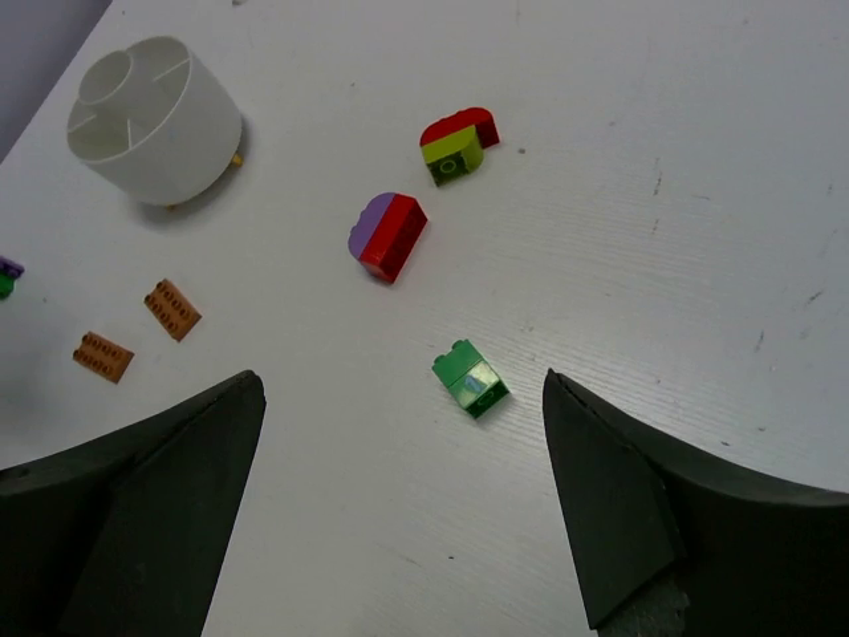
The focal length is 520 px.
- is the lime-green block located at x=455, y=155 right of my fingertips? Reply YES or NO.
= YES
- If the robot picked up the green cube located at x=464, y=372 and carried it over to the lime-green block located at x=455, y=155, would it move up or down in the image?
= up
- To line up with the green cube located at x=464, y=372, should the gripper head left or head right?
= right
